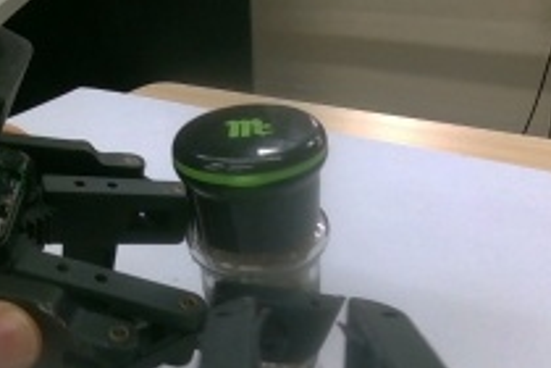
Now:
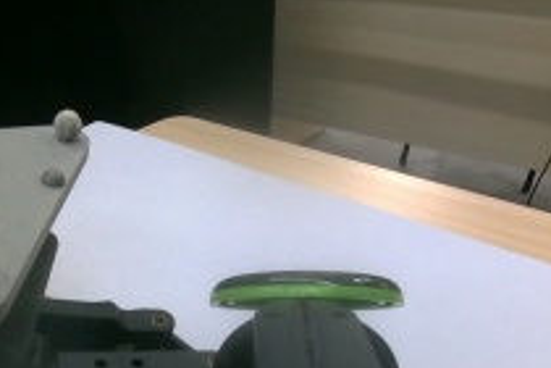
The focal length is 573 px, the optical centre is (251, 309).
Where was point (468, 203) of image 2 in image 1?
[436, 130]
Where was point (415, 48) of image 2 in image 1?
[390, 24]
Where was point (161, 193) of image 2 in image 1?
[146, 136]
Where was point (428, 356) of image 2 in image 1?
[397, 237]
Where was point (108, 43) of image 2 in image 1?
[90, 30]
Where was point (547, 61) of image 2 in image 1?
[518, 27]
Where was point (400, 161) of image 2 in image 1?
hidden
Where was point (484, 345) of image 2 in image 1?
[447, 226]
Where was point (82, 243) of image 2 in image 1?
hidden
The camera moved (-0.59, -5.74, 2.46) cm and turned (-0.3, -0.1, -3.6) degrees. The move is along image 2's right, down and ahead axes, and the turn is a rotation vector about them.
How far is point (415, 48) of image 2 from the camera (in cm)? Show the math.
Match in image 1: (390, 24)
Lens distortion: small
With the camera's turn undone = (390, 24) rotated by (0.3, 0.1, 3.6) degrees = (409, 29)
Parallax in y = 29 - 48 = -19 px
Pixels from centre = 29 - 309 = -280 px
Depth = (focal length * move down - pixels from centre * move ahead) / parallax = (573 * (-5.74) - (-280) * 2.46) / (-19) = (-3289.02 - (-688.8)) / (-19) = -2600.22 / (-19) = 136.9 cm
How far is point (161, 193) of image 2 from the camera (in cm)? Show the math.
Match in image 1: (146, 136)
Lens distortion: small
With the camera's turn undone = (146, 136) rotated by (0.3, 0.1, 3.6) degrees = (158, 127)
Parallax in y = 127 - 193 = -66 px
Pixels from centre = 127 - 309 = -182 px
Depth = (focal length * move down - pixels from centre * move ahead) / parallax = (573 * (-5.74) - (-182) * 2.46) / (-66) = (-3289.02 - (-447.72)) / (-66) = -2841.3 / (-66) = 43.1 cm
